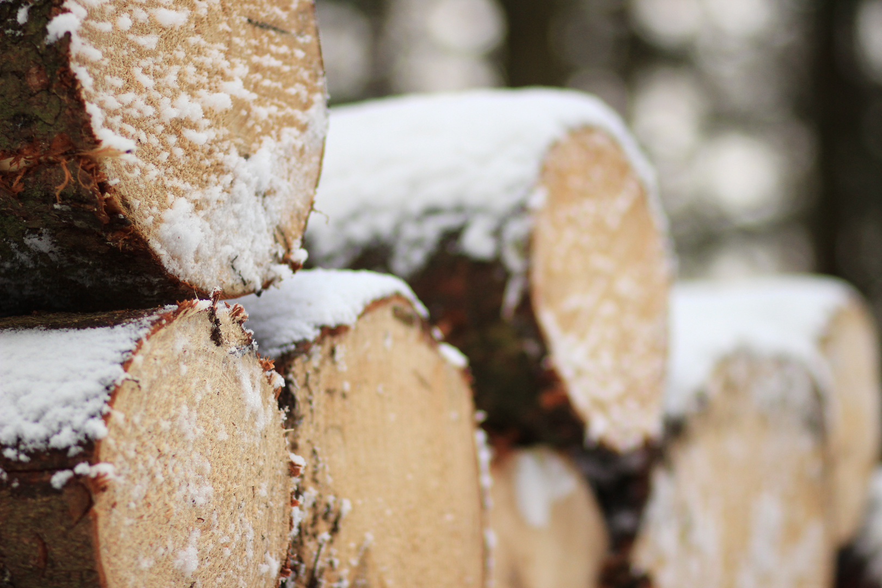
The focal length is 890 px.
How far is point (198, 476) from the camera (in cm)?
47.2
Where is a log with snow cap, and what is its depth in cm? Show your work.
Pixel: (513, 247)
Edges: (375, 102), (659, 430)
Size in the image = √((659 - 375)² + (430 - 102)²) = 434 px
True size ≈ 38.0 cm
Distance from the camera = focal length × true size / size in the image = 890 × 38.0 / 434 = 77.9 cm
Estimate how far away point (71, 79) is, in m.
0.43
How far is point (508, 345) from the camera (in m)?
0.74
